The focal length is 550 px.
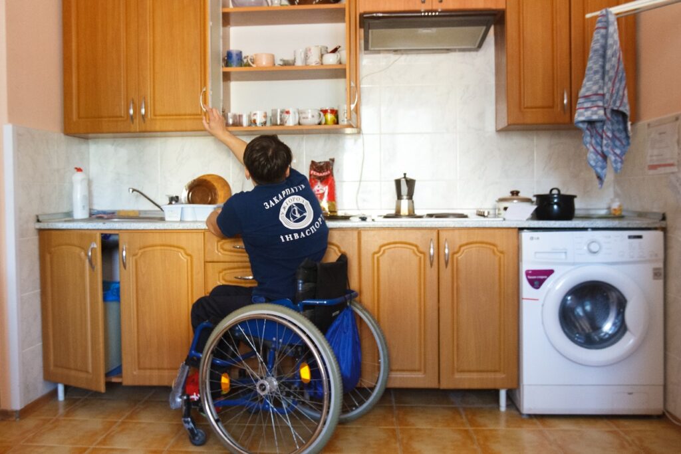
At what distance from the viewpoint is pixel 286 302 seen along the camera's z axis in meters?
1.93

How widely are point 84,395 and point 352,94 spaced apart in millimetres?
1905

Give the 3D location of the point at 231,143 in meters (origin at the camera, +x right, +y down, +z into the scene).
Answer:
(-0.50, -0.39, 2.53)

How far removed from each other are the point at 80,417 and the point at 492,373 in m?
1.78

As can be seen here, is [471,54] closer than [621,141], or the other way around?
[621,141]

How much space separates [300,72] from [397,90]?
0.52 m

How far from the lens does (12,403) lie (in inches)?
92.1

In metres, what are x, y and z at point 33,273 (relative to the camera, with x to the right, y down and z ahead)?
(-1.37, 0.21, 2.46)

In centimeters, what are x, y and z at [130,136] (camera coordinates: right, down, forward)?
(-113, -49, 296)

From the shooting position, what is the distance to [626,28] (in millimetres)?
2514

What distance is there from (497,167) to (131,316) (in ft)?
6.36

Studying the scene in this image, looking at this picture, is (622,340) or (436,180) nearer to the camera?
(622,340)

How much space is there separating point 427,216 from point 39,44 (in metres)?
1.99

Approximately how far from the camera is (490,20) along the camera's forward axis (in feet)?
8.33

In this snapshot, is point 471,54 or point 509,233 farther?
point 471,54

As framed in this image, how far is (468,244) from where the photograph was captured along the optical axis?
92.0 inches

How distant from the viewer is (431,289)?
2.36m

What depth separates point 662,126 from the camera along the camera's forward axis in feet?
7.55

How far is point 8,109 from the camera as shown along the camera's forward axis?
2.31 metres

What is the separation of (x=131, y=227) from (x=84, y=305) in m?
0.42

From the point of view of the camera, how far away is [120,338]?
103 inches
